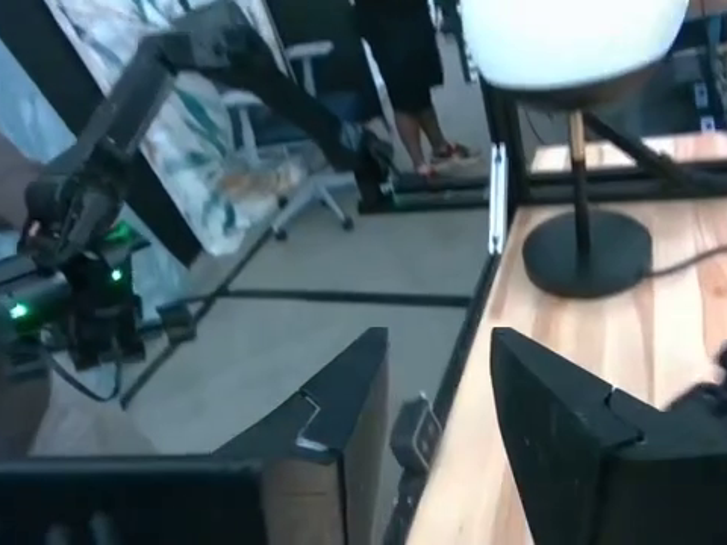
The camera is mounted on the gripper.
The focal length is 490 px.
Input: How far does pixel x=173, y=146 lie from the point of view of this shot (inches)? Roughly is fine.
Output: 100
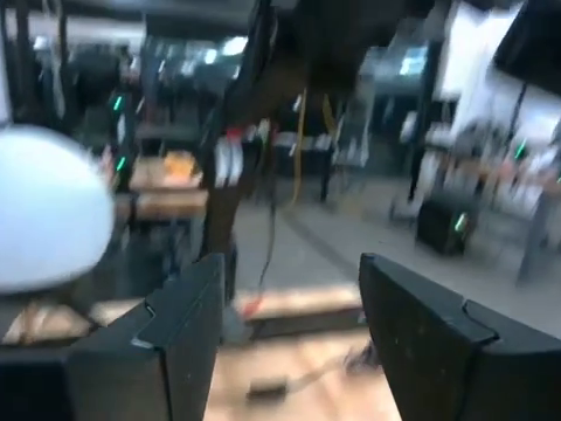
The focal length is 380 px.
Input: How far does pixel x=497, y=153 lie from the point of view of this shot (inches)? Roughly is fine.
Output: 139
